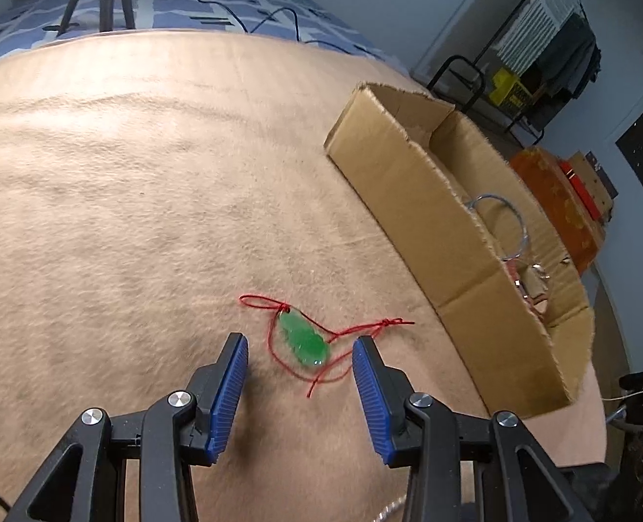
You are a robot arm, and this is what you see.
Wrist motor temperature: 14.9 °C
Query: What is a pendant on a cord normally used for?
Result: Wearing as jewelry
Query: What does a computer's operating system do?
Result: It manages the computer's hardware and lets other programs run on it.
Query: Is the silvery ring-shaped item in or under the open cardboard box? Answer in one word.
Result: In
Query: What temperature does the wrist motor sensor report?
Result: The wrist motor sensor reports 14.9 °C.
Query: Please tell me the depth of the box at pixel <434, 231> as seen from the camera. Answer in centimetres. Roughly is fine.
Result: That's 17 centimeters.
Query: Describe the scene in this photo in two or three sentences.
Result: A robot gripper with blue-padded fingers reaches over a surface covered in tan fabric, where a green pendant on a red cord is lying. An open cardboard container with a few small items inside sits to the right. Various household things, including a patterned blue fabric and some dark clothing, can be seen in the background.
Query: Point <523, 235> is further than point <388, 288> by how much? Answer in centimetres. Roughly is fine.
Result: My estimate is 8 centimeters.
